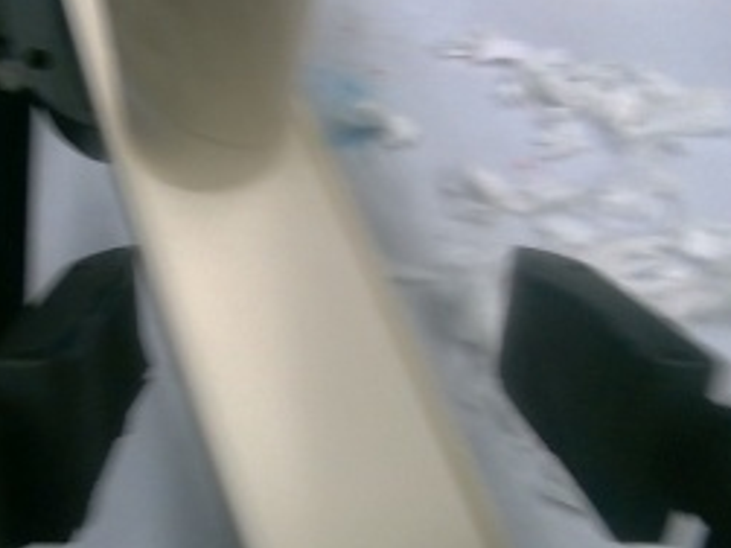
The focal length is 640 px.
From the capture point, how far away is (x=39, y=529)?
67 mm

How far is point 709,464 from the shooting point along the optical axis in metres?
0.07

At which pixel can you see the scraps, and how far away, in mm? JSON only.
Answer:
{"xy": [645, 112], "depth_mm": 288}

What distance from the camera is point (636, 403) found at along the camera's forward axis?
0.264ft

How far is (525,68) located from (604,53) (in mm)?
43

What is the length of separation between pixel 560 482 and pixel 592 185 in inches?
4.64

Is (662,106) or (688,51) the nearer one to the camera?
(662,106)

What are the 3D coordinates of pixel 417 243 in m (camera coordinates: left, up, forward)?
(-0.017, 0.011, 0.226)

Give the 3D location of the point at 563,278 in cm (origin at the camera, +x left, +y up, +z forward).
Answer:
(-2.8, -0.1, 9.5)

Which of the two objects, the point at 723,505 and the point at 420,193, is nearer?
the point at 723,505

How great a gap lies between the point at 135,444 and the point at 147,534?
0.080ft

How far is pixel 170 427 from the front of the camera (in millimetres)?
174

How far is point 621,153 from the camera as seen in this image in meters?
0.27

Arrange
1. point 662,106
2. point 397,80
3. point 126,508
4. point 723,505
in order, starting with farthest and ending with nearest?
point 662,106 > point 397,80 > point 126,508 > point 723,505

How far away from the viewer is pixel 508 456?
0.19 m

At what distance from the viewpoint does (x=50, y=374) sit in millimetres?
66

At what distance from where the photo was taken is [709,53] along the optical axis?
0.32 meters

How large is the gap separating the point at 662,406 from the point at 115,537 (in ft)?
0.45
